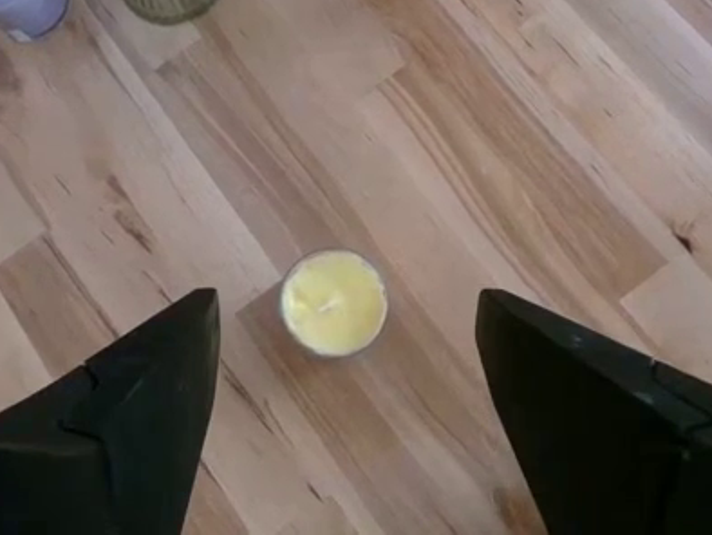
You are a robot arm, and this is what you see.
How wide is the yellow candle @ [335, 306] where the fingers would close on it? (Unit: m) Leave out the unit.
0.049
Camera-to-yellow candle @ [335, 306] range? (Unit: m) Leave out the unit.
0.276
